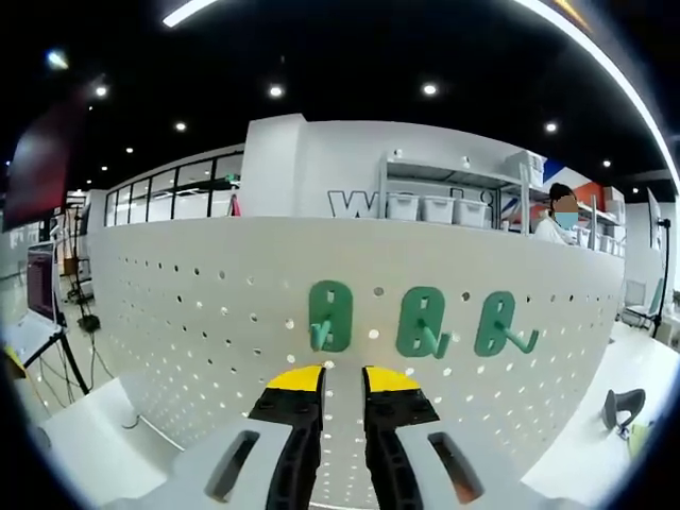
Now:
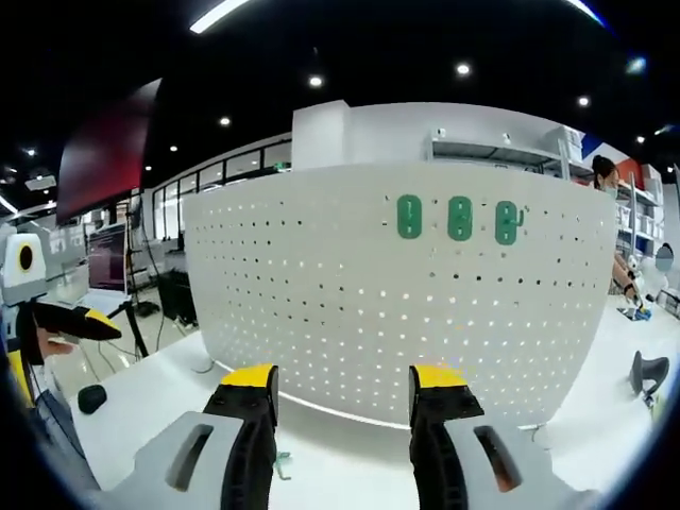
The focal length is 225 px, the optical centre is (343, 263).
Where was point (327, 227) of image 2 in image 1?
[212, 320]
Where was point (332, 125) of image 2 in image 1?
[286, 140]
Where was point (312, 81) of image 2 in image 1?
[272, 91]
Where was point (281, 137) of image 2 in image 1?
[234, 148]
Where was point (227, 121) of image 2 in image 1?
[184, 126]
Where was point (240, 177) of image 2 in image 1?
[192, 187]
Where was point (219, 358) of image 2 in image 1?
[143, 413]
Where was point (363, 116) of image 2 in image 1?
[320, 132]
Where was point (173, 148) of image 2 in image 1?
[129, 149]
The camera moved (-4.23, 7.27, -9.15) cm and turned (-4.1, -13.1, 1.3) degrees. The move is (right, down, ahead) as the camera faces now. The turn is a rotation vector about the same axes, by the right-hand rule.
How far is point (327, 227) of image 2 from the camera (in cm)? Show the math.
Match in image 1: (212, 320)
Lens distortion: too large to triangulate
Estimated depth ≈ 25.2 cm
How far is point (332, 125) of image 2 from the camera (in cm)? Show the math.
Match in image 1: (286, 140)
Lens distortion: too large to triangulate
Estimated depth ≈ 233.0 cm
